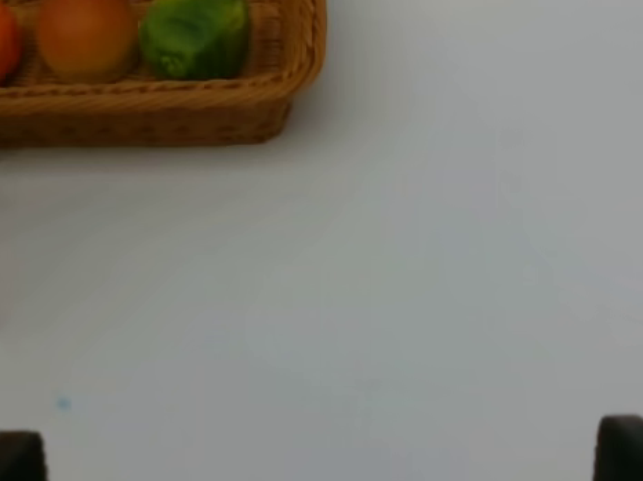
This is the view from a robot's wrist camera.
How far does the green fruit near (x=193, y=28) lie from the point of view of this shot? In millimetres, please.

491 mm

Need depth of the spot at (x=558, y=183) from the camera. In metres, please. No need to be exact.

0.49 m

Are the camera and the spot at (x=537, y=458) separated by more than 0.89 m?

No

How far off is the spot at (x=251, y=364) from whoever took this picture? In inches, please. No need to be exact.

16 in

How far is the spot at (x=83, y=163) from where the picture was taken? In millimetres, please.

517 mm

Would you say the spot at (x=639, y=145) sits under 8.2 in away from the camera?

No

